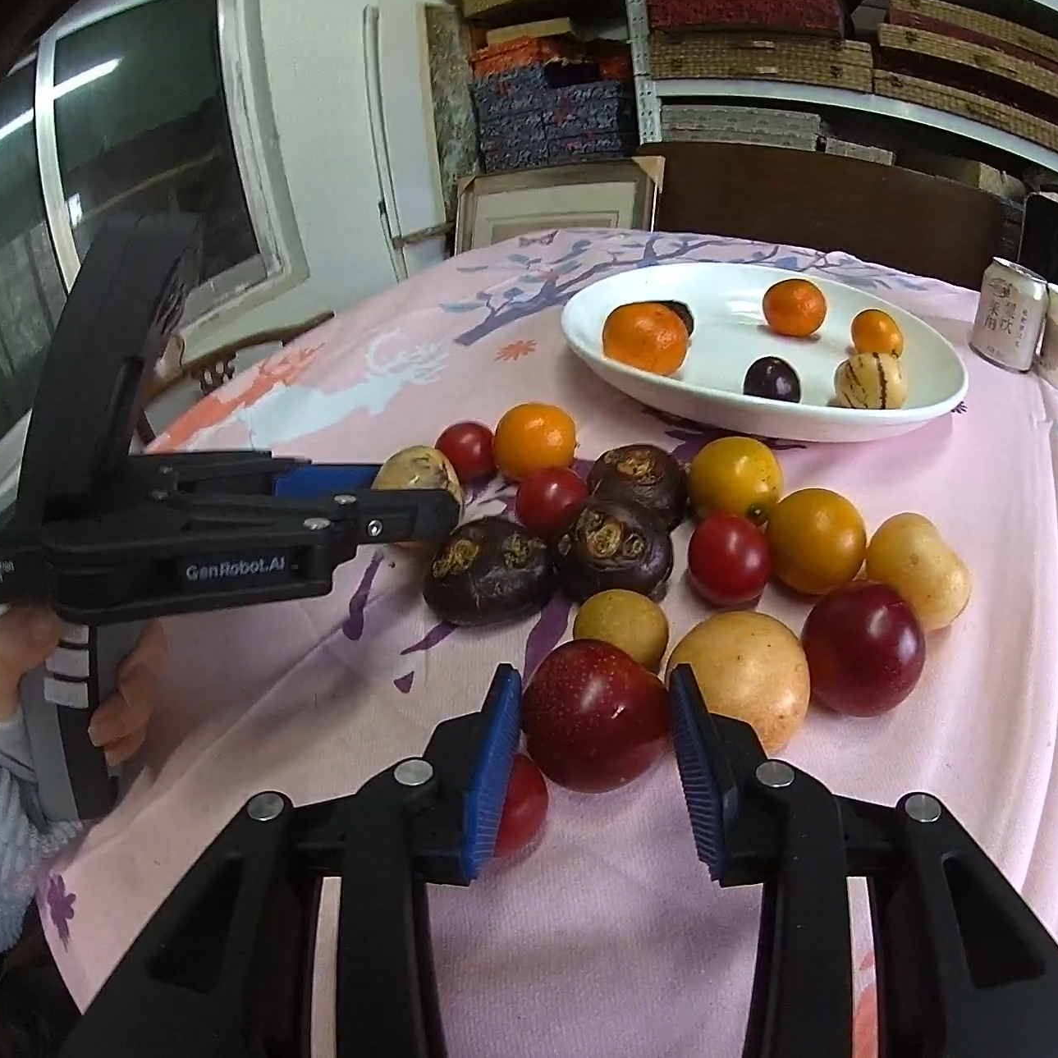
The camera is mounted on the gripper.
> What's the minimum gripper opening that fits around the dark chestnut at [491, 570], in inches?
Somewhere near 1.8 in.
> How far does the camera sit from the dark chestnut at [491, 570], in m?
Roughly 0.167 m.
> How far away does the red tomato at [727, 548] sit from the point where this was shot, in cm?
It's about 16.2 cm away.
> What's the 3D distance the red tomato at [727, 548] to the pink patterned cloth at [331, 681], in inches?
Just about 5.8 in.
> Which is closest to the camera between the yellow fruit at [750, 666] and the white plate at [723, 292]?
I'd say the yellow fruit.
